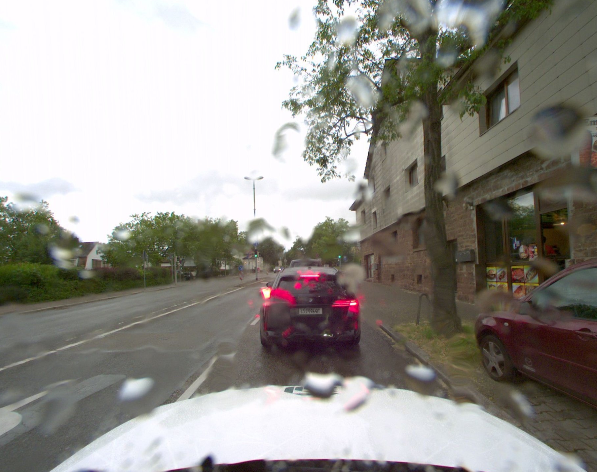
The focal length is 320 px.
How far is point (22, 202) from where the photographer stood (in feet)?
172

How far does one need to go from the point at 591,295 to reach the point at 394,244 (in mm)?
16527

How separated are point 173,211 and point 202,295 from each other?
45.0m

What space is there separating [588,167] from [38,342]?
36.5 ft

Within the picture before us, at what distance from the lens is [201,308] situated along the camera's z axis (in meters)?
11.8

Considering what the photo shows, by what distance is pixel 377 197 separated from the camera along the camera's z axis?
2033cm

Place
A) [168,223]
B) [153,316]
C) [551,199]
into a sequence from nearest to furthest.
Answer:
1. [551,199]
2. [153,316]
3. [168,223]

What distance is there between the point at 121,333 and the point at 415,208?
11.8 m

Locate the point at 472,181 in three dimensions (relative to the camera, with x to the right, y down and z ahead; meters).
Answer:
(5.25, -1.60, 9.69)

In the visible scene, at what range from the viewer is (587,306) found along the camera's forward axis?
2541 millimetres

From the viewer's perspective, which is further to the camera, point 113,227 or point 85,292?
point 113,227

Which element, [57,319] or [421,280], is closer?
[57,319]

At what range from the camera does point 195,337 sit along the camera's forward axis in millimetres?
6946

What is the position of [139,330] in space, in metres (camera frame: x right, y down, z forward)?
(-3.93, 2.33, 7.84)

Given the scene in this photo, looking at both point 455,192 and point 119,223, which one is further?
point 119,223

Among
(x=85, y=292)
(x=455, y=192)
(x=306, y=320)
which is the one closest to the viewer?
(x=306, y=320)

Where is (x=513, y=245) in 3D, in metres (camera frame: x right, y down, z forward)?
(5.72, 0.26, 8.40)

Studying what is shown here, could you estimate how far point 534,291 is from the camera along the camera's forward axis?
3184mm

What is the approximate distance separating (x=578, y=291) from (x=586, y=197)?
15.5 ft

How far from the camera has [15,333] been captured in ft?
26.8

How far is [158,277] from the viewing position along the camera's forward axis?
3214cm

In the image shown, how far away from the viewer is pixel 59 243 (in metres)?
39.9

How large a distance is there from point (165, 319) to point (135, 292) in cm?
1522
